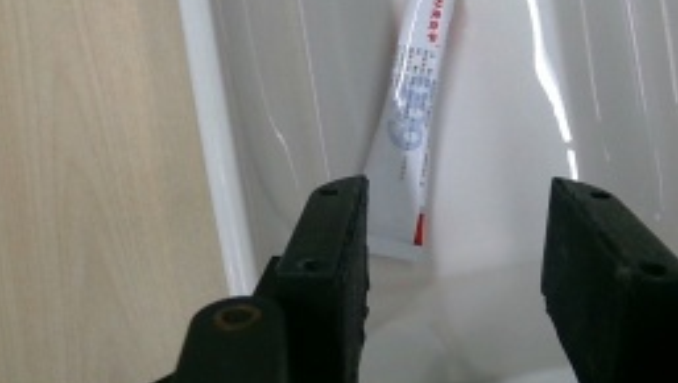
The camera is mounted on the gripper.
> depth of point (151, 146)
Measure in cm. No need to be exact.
27
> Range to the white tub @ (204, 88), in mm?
117
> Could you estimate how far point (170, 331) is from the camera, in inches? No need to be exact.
11
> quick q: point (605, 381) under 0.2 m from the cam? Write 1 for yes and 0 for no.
1
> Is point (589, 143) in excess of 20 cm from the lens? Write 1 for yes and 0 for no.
1
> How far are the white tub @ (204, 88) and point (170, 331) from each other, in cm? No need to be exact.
18
